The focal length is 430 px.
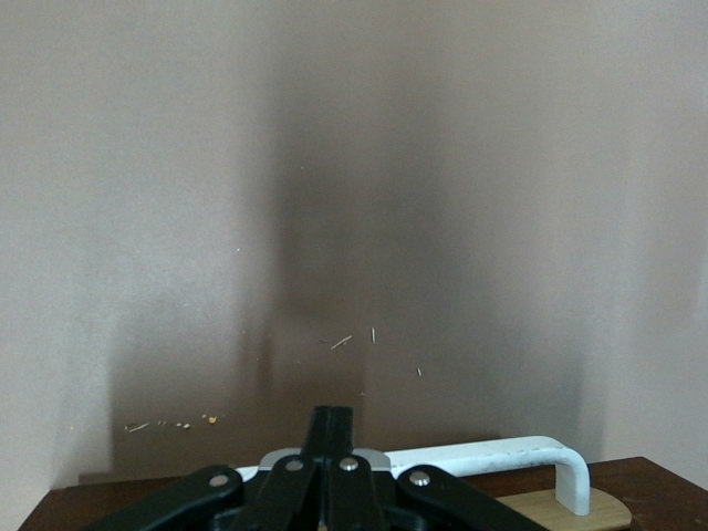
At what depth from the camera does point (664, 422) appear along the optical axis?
0.387 m

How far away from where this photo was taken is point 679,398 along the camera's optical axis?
389 millimetres

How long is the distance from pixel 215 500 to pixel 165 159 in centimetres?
22.2

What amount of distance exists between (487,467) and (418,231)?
0.536 feet

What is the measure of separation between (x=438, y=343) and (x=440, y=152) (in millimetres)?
141

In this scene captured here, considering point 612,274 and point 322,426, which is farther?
point 612,274

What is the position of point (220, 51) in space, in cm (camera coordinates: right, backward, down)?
(-8.6, -26.8, -13.8)

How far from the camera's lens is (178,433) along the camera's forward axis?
281mm

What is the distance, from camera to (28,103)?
0.244 meters

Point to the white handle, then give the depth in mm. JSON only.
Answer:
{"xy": [487, 454], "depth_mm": 210}

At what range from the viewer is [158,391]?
276 mm

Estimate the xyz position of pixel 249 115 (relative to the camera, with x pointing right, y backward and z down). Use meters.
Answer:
(-0.070, -0.275, -0.100)

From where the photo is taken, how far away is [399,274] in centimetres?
31.1

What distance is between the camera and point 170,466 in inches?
11.06

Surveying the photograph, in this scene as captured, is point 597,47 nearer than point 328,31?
No

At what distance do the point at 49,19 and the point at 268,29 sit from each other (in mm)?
123

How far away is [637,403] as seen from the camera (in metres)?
0.377

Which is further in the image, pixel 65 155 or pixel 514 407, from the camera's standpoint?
pixel 514 407
